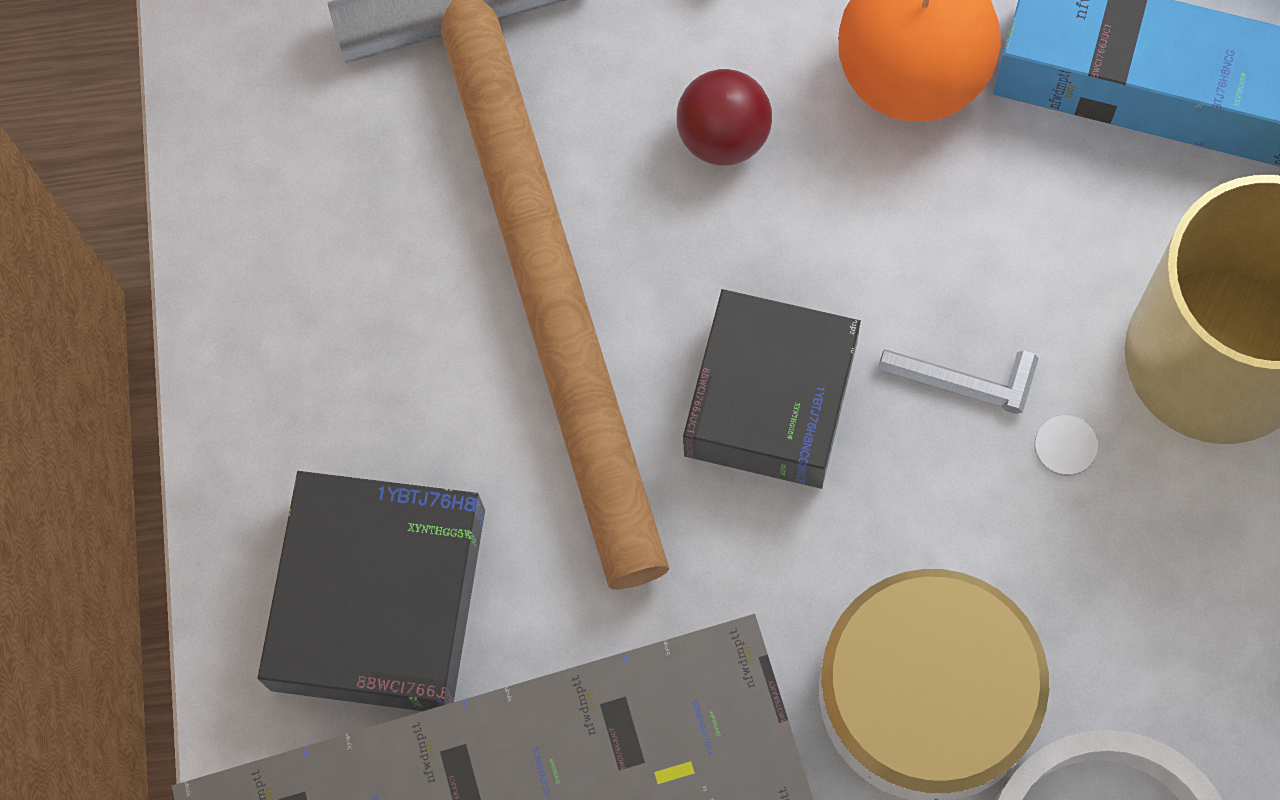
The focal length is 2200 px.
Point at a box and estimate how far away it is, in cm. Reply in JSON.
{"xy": [771, 388], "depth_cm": 86.4}
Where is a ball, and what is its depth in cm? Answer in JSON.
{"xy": [724, 117], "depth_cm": 89.1}
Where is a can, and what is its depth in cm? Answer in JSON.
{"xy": [933, 685], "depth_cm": 82.0}
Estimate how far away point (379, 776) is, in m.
0.820
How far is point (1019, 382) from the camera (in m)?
0.883
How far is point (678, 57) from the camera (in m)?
0.942
